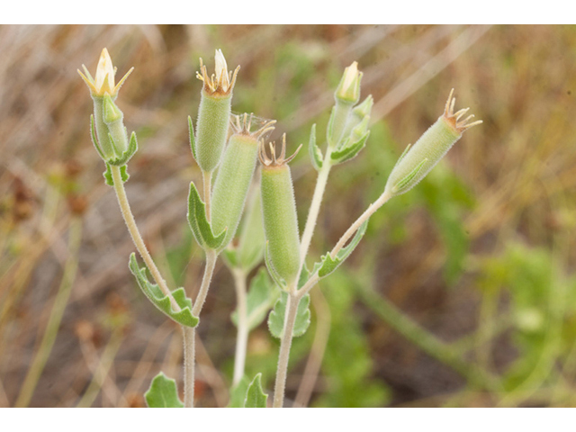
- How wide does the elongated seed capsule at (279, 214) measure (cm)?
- around 0.7 centimetres
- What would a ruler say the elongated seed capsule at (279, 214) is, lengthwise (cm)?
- around 3.0 centimetres
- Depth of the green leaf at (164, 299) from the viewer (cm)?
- around 17.8 centimetres
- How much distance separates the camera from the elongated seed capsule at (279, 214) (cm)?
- around 18.8 centimetres
